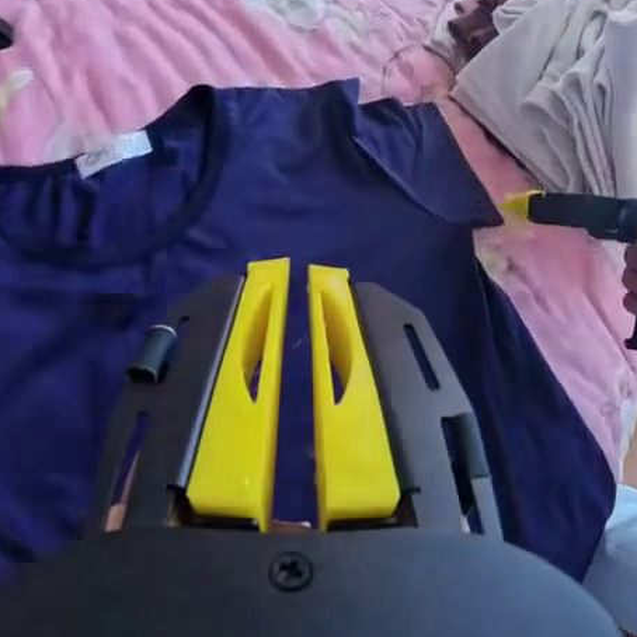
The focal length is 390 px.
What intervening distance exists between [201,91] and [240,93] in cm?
3.7

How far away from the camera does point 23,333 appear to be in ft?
0.664

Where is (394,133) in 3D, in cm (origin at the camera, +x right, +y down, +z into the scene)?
(8.0, -18.8, 37.2)

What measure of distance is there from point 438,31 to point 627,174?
34.6cm

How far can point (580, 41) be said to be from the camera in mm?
336

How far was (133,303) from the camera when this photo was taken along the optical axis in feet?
0.783

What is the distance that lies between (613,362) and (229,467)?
1.686ft

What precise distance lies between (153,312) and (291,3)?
416 mm

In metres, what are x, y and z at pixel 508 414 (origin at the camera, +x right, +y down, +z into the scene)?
(0.164, 0.087, 0.320)

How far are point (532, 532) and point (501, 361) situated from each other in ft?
0.514

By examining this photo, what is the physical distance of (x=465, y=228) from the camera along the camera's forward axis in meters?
0.366

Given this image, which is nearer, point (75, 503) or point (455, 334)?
point (75, 503)

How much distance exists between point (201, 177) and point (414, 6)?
1.754 ft

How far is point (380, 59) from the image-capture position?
41.6cm

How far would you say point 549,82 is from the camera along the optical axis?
360 millimetres

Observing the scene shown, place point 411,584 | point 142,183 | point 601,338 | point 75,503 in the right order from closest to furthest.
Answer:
point 411,584 → point 75,503 → point 142,183 → point 601,338

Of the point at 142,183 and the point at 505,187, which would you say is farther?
the point at 505,187

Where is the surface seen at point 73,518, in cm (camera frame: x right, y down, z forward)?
(-13.6, 11.8, 18.6)

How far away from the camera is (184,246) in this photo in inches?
10.47

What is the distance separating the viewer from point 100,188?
245mm

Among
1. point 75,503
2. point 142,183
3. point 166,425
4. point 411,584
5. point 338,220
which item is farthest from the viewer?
point 338,220

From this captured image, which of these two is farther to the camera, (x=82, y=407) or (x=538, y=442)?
(x=538, y=442)

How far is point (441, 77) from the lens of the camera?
0.464 meters
